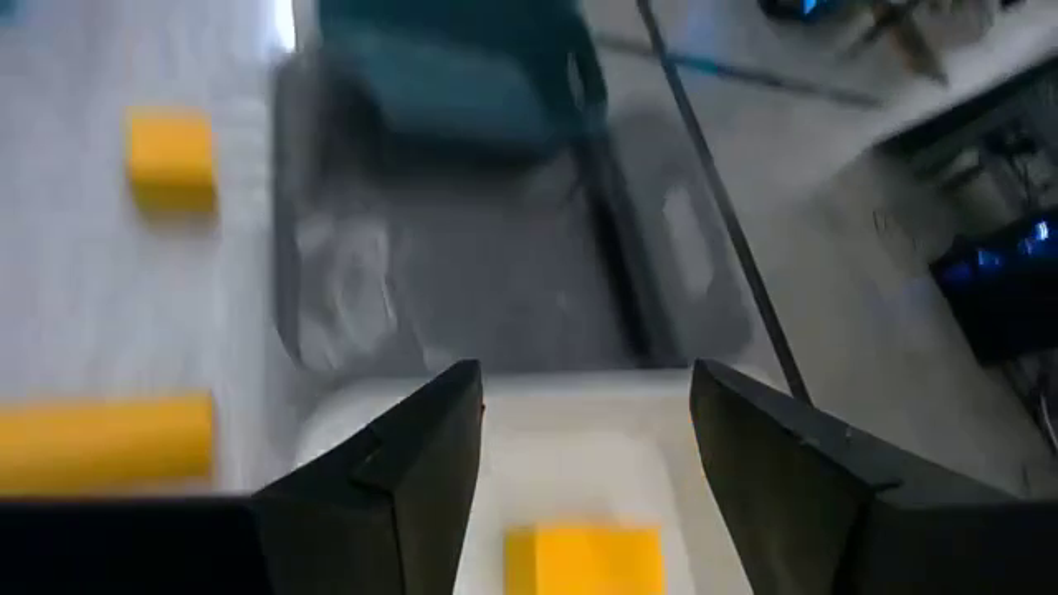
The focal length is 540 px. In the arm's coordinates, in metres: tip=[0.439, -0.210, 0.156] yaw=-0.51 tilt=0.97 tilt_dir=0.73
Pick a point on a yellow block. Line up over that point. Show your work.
Yellow block: at (581, 559)
Where the gripper would land: (400, 507)
Offset right in the picture ≈ 0.069 m
Offset up in the picture ≈ -0.019 m
Picture right, in the arm's axes = (cos(yaw), sin(yaw)) = (cos(-0.51), sin(-0.51)) = (0.873, -0.488)
Picture up, in the arm's axes = (-sin(yaw), cos(yaw)) = (0.488, 0.873)
Move = offset right × picture right + offset up × picture up = 0.069 × (0.873, -0.488) + (-0.019) × (0.488, 0.873) = (0.051, -0.050) m
Target = tip + move = (0.439, -0.210) + (0.051, -0.050) = (0.490, -0.260) m
Distance to move = √(0.051² + (-0.050)²) = 0.071 m
Lined up before moving (within 0.02 m)? 0.071 ≥ 0.02, so no
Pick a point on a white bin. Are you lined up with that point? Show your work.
White bin: at (529, 412)
Where the gripper would land: (400, 507)
Offset right in the picture ≈ 0.055 m
Offset up in the picture ≈ 0.047 m
Picture right, in the arm's axes = (cos(yaw), sin(yaw)) = (cos(-0.51), sin(-0.51)) = (0.873, -0.488)
Picture up, in the arm's axes = (-sin(yaw), cos(yaw)) = (0.488, 0.873)
Move = offset right × picture right + offset up × picture up = 0.055 × (0.873, -0.488) + 0.047 × (0.488, 0.873) = (0.071, 0.014) m
Target = tip + move = (0.439, -0.210) + (0.071, 0.014) = (0.510, -0.196) m
Distance to move = √(0.071² + 0.014²) = 0.072 m
Lined up (within 0.02 m)? 0.072 ≥ 0.02, so no
